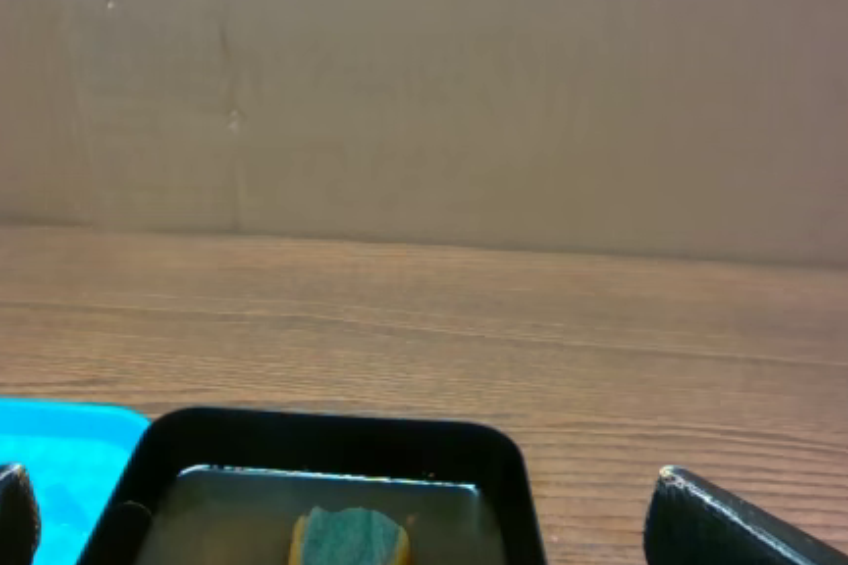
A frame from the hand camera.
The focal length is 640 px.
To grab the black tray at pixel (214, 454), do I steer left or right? left
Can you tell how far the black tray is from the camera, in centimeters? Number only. 34.2
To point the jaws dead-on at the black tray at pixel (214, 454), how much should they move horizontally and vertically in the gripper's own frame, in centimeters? left 6.7 and down 16.2
